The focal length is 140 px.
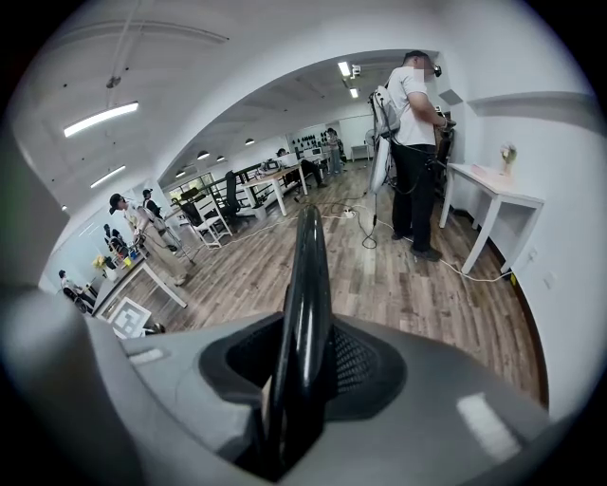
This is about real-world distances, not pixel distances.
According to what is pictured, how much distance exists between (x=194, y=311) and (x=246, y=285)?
2.285 feet

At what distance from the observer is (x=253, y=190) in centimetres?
304.8

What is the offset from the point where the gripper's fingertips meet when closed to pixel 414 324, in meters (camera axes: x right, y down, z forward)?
(0.772, 0.505, 0.665)

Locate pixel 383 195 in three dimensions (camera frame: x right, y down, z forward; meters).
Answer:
(1.541, -0.965, 2.516)

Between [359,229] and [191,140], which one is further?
[191,140]

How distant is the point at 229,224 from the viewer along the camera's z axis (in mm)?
2970

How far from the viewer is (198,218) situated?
2.576m

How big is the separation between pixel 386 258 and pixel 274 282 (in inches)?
45.39

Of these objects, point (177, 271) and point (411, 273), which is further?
point (177, 271)

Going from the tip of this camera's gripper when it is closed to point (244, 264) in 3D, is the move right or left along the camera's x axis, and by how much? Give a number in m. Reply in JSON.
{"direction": "left", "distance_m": 0.790}

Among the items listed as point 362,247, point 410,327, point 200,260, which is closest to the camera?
point 410,327

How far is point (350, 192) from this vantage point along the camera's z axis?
9.763 ft

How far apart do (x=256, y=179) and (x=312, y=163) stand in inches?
67.93

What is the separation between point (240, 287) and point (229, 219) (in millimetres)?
2122

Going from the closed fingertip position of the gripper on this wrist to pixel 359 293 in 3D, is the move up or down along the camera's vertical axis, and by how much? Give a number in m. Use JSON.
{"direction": "down", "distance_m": 0.354}

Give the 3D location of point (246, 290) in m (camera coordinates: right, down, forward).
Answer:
(-0.621, 0.492, 1.398)

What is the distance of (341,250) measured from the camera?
1.562 m

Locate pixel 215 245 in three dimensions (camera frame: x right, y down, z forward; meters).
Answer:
(-1.716, 0.023, 2.479)

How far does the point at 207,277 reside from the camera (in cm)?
173.2

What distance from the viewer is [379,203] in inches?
88.98

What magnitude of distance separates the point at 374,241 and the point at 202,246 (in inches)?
124.44

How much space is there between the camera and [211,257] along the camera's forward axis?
84.72 inches

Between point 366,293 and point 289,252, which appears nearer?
point 366,293

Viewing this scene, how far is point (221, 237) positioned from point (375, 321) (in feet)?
9.677

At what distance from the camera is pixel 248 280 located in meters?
1.517

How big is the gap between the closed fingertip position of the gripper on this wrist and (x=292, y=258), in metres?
1.546

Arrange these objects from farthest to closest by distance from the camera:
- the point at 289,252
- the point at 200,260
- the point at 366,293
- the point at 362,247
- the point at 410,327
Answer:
the point at 200,260 > the point at 289,252 > the point at 362,247 > the point at 366,293 > the point at 410,327
